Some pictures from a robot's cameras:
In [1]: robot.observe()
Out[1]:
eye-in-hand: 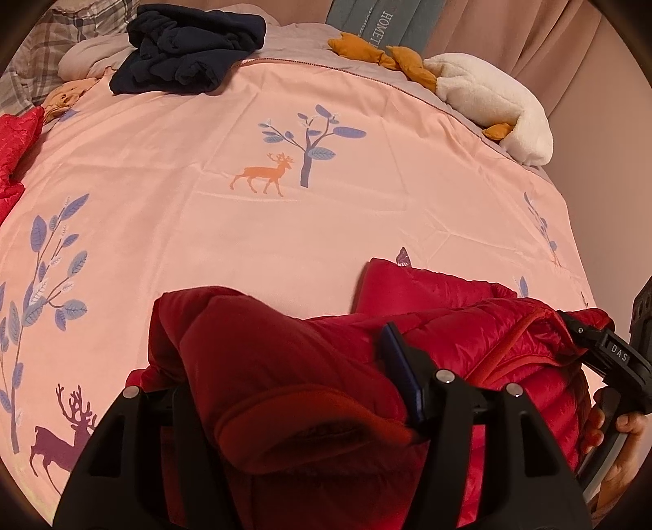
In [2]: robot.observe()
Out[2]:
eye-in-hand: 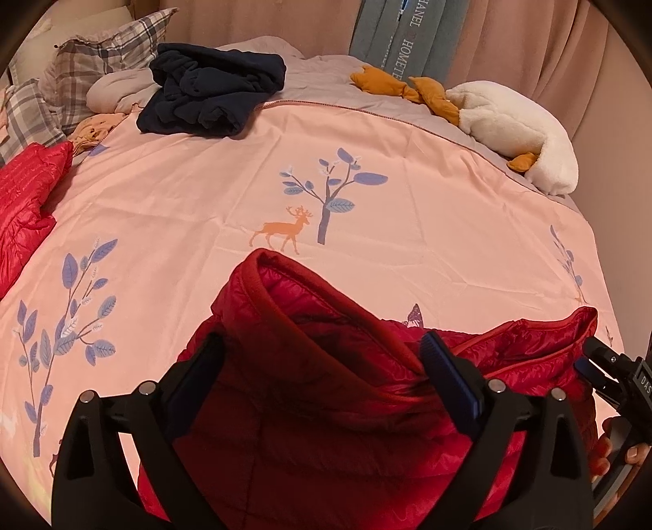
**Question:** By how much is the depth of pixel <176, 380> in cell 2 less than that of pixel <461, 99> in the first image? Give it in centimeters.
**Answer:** 42.2

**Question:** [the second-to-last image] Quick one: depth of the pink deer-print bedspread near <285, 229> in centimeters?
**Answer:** 22.3

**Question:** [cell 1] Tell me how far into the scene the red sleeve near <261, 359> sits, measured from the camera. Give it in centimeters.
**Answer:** 7.3

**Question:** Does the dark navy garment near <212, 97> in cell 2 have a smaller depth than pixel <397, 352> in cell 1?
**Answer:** No.

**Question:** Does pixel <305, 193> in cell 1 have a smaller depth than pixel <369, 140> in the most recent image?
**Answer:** Yes.

